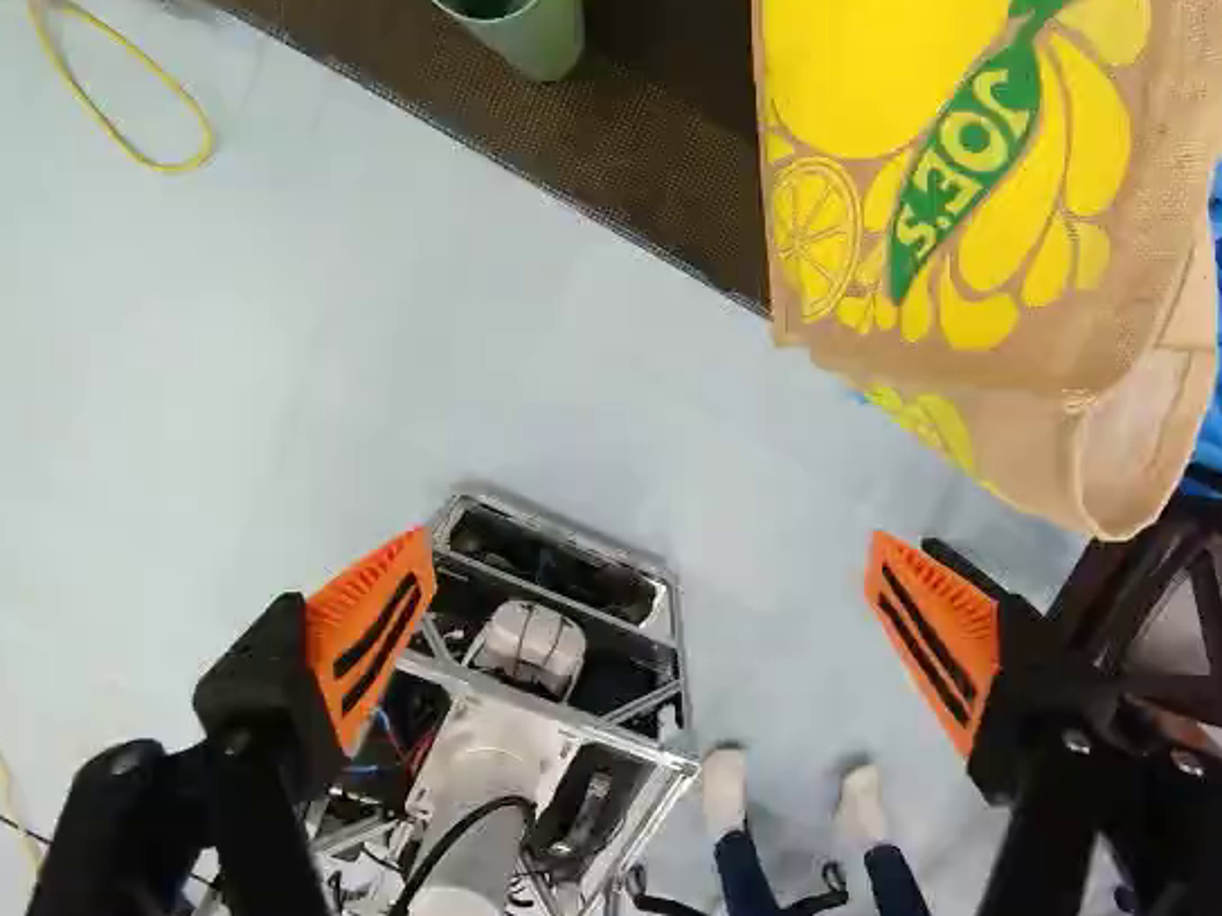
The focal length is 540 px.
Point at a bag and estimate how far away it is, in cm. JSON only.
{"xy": [998, 46], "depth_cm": 27.0}
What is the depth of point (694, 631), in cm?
137.1
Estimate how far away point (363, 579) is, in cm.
14.3
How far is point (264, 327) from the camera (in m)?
1.136
